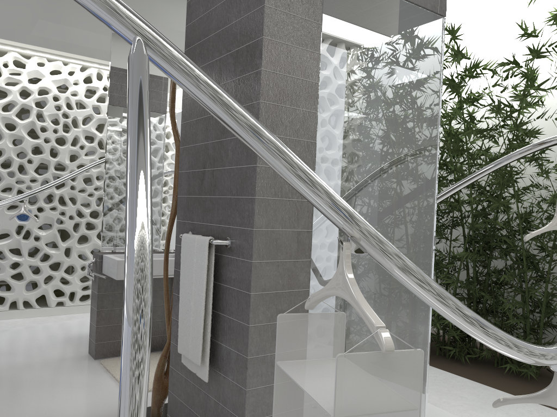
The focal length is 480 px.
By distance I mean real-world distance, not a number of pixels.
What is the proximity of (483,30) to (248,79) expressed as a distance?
4.70m

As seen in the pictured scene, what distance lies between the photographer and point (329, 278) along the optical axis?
88.4 inches

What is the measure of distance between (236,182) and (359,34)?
37.0 inches

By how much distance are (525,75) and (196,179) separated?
11.8ft

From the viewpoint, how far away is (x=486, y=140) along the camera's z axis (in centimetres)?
562

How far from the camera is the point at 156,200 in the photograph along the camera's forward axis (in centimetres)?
426

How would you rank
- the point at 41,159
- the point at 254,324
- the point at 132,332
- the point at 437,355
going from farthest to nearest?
the point at 41,159, the point at 437,355, the point at 254,324, the point at 132,332

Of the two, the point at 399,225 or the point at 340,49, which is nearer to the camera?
the point at 340,49

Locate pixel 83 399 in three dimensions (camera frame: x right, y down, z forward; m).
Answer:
(-1.25, 1.23, 3.10)

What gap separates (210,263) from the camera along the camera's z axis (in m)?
2.19

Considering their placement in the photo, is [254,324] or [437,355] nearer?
[254,324]

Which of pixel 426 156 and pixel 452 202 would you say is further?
pixel 452 202

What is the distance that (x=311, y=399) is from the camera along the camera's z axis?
51.8 inches

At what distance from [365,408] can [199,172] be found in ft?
5.50

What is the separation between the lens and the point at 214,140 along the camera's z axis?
7.61 feet

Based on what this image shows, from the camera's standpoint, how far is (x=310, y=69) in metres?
2.14

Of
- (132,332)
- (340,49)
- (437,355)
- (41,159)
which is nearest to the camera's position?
(132,332)

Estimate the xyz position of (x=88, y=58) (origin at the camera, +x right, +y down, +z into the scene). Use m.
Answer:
(-2.32, -1.83, 5.88)

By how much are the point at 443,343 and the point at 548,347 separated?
3955 mm

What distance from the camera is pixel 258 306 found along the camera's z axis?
2019mm

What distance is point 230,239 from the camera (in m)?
2.14

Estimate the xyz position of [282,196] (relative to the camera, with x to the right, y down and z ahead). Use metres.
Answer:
(0.02, -0.05, 2.07)

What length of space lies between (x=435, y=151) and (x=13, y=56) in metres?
5.10
